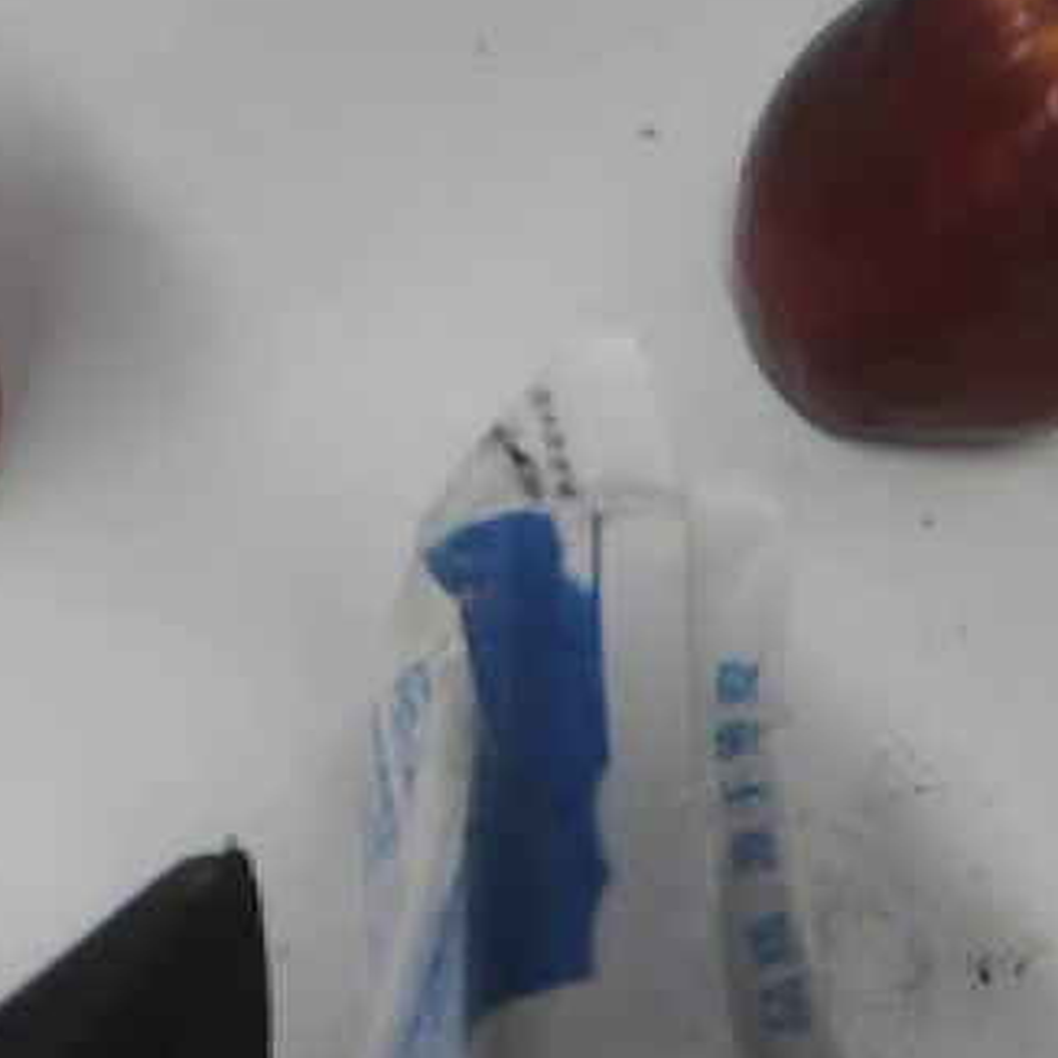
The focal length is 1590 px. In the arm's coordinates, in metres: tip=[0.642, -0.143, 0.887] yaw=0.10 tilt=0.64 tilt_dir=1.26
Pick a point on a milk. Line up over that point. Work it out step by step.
Milk: at (594, 929)
Spot straight below the gripper: (666, 982)
Offset right in the picture ≈ -0.007 m
Offset up in the picture ≈ 0.005 m
Picture right, in the arm's axes = (cos(yaw), sin(yaw)) = (cos(0.10), sin(0.10)) = (0.995, 0.100)
Picture up, in the arm's axes = (-sin(yaw), cos(yaw)) = (-0.100, 0.995)
Move = offset right × picture right + offset up × picture up = -0.007 × (0.995, 0.100) + 0.005 × (-0.100, 0.995) = (-0.007, 0.004) m
Goal = tip + move = (0.642, -0.143) + (-0.007, 0.004) = (0.635, -0.139) m
Distance to move = √((-0.007)² + 0.004²) = 0.008 m
Lined up before moving (within 0.02 m)? 0.008 < 0.02, so yes
